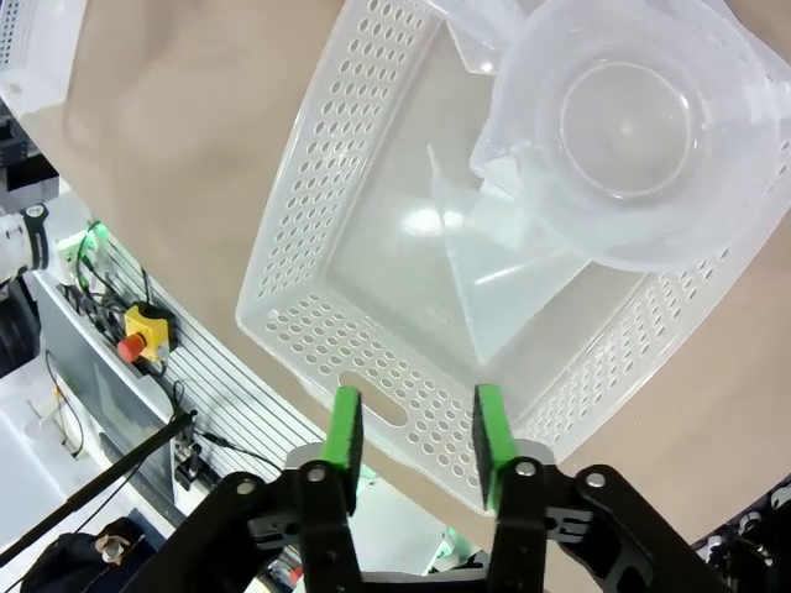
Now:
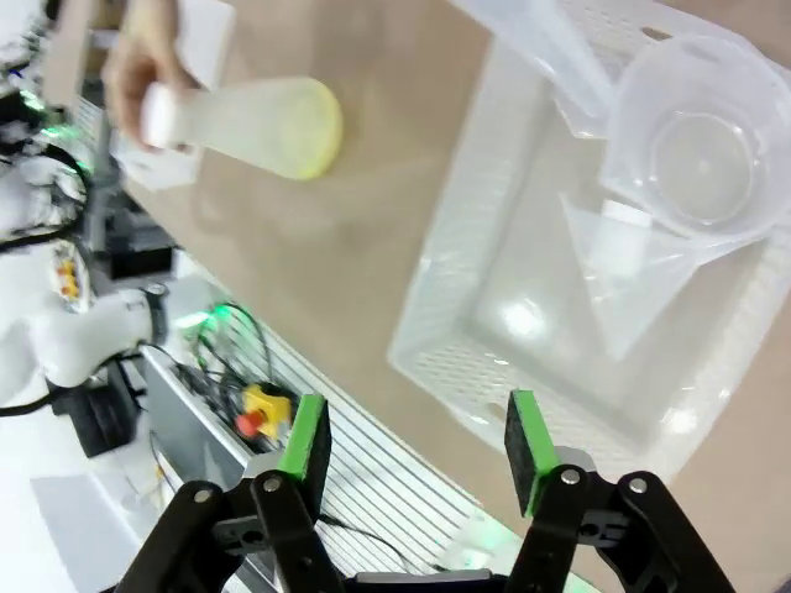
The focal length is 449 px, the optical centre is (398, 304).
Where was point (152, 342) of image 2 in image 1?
[34, 268]
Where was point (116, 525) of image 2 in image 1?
[22, 456]
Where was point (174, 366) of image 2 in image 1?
[60, 285]
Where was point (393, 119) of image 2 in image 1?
[258, 32]
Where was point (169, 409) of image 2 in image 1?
[59, 329]
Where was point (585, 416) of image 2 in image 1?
[456, 385]
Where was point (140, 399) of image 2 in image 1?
[38, 312]
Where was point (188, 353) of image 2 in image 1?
[70, 274]
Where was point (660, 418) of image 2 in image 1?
[539, 397]
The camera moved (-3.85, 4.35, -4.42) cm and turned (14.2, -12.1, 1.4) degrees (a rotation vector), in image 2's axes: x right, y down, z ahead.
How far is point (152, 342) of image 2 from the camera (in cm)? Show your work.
In image 1: (34, 268)
Lens distortion: too large to triangulate
Estimated depth ≈ 80.3 cm
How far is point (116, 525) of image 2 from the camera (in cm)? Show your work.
In image 1: (22, 456)
Lens distortion: too large to triangulate
Estimated depth ≈ 98.6 cm
